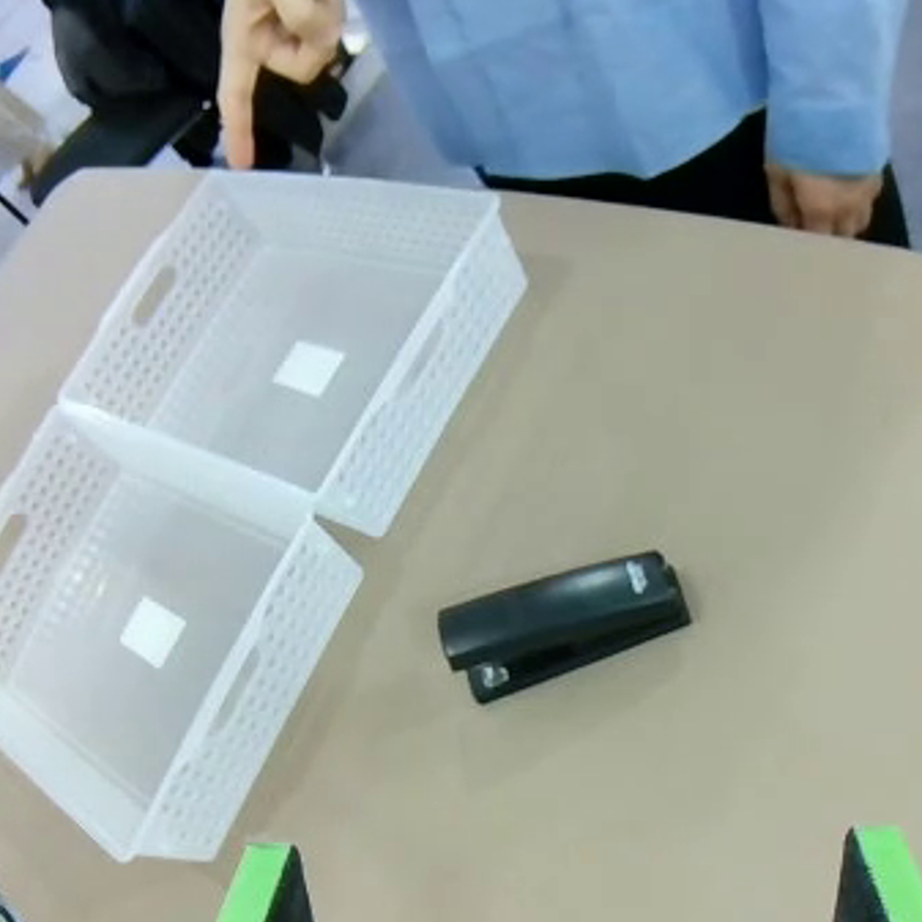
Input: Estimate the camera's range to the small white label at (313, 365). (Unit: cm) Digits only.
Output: 65.7
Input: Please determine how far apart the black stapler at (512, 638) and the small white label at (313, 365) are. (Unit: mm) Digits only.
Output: 300
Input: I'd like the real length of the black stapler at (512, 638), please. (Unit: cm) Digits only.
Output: 11.2
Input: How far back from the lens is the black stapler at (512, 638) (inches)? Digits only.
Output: 18.3
